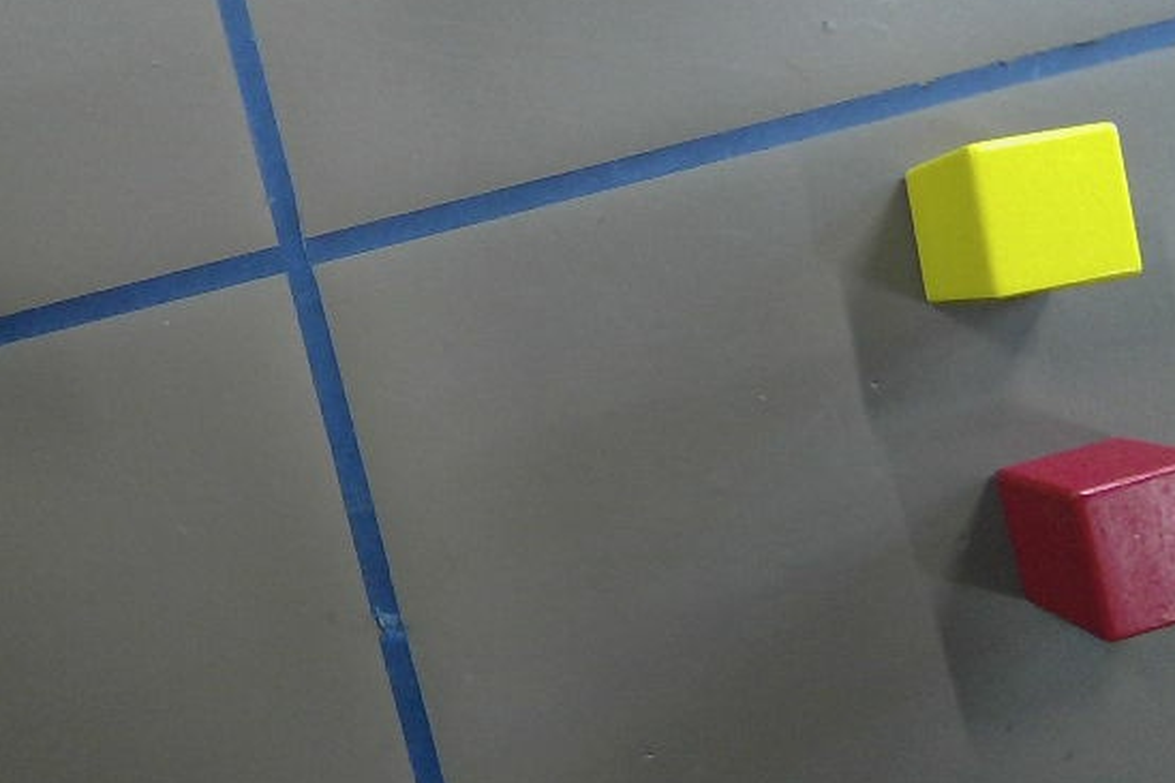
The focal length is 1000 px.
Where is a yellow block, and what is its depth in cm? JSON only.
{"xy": [1021, 215], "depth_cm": 31.2}
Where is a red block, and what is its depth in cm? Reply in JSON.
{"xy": [1099, 514], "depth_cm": 31.0}
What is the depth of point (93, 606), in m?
0.35
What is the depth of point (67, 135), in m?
0.35
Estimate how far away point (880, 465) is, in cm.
35.8
